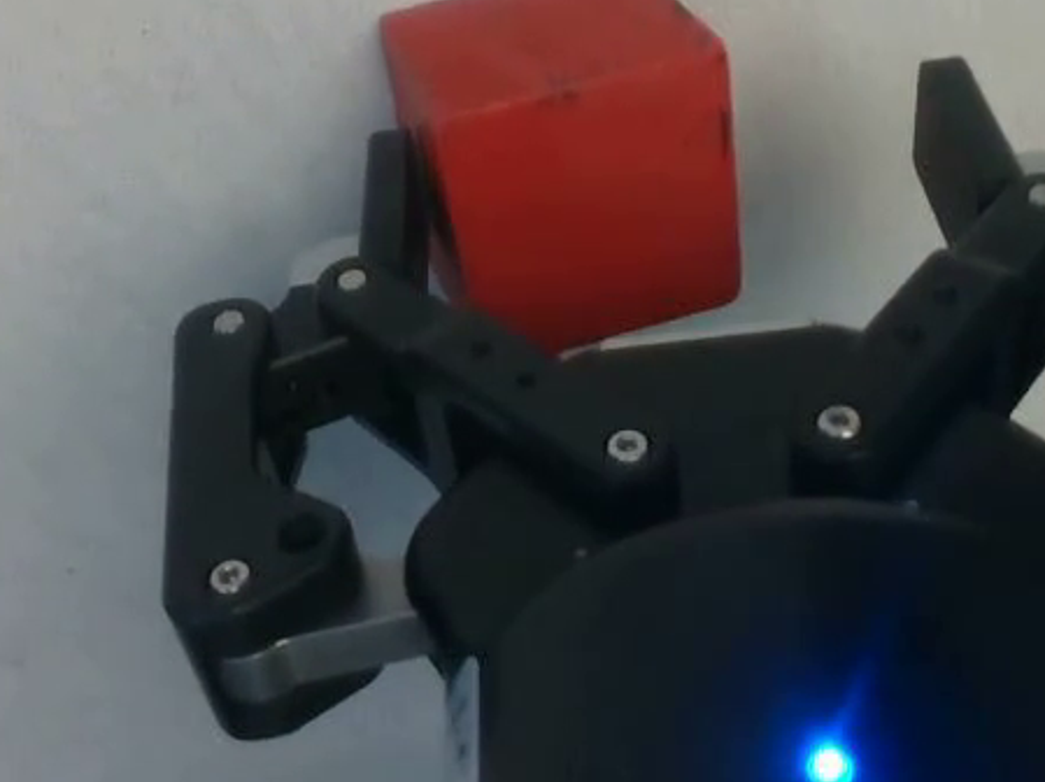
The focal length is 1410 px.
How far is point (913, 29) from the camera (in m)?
0.290
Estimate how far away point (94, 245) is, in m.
0.267
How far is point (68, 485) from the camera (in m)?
0.293
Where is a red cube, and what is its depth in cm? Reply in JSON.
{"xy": [564, 98], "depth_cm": 21.9}
